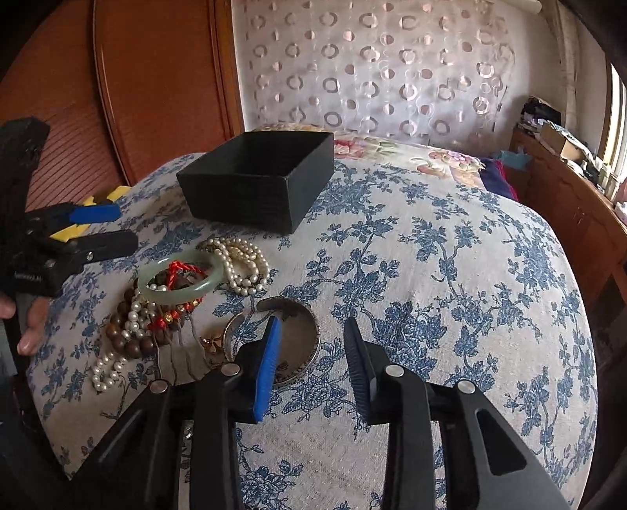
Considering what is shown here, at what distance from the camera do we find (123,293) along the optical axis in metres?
0.175

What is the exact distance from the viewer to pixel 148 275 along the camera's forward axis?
166 mm

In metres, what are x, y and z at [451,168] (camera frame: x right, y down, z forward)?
(0.666, -0.458, 0.954)

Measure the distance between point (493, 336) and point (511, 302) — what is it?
0.043 meters

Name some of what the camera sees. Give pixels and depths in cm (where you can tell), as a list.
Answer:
- pearl strand [243,267]
- wooden wardrobe [156,98]: 69.0 cm
- open black box [255,184]: 18.2 cm
- blue-flowered bedspread [450,294]: 15.9 cm
- pale green jade bangle [176,295]
- silver bangle [292,306]

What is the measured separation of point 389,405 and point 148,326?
16.2 centimetres

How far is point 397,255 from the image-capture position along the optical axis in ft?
0.620

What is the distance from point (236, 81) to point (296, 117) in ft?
2.339

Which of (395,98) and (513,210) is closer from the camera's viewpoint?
(513,210)

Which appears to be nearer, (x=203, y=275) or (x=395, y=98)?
(x=203, y=275)

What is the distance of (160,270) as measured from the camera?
0.178m

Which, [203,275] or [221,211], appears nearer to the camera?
[203,275]

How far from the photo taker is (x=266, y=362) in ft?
0.266

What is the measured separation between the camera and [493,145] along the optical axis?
142.3 cm

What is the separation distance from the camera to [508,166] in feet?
3.738

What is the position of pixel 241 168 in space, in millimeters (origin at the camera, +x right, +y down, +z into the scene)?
(-93, -127, 292)

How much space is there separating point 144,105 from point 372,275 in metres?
1.100

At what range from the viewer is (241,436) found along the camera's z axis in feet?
0.340
